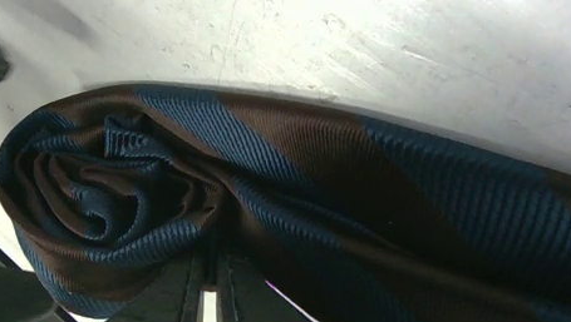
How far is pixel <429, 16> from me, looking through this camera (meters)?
0.084
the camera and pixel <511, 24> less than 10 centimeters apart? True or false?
True.
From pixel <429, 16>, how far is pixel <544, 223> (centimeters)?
3.6
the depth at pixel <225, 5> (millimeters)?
105
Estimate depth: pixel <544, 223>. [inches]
3.4
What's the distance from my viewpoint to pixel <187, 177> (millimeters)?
128
